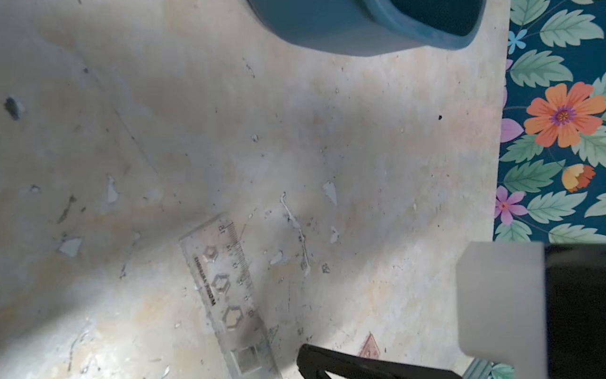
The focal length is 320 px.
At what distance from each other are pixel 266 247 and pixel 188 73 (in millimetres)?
94

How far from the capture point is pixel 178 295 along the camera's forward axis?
5.39 inches

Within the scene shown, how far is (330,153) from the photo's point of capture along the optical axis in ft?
0.746

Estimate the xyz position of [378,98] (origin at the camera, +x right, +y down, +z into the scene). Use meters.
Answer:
(0.057, -0.066, 0.277)

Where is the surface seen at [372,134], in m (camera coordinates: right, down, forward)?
(0.052, -0.039, 0.270)

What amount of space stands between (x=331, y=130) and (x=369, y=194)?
0.225 ft

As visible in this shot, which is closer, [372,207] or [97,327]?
[97,327]

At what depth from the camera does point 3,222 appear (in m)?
0.089

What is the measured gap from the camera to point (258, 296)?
0.176 metres

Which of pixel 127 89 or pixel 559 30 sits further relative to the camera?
pixel 559 30

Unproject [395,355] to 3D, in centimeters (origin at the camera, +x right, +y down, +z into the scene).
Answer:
(9.0, 15.8, 32.2)

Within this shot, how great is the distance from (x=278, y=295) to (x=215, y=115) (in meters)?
0.105

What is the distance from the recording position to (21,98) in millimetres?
95

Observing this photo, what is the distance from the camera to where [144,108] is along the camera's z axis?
4.99 inches

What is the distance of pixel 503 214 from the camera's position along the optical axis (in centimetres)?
63.4

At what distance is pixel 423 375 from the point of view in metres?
0.147

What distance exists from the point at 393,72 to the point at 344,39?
0.145 m

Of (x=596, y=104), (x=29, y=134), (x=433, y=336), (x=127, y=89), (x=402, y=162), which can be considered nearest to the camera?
(x=29, y=134)

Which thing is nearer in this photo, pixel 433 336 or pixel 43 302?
pixel 43 302

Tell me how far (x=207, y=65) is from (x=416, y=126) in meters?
0.239

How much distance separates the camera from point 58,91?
103mm

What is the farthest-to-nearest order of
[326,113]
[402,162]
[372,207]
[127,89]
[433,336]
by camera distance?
[433,336] > [402,162] > [372,207] > [326,113] > [127,89]

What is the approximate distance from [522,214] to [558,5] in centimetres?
29.9
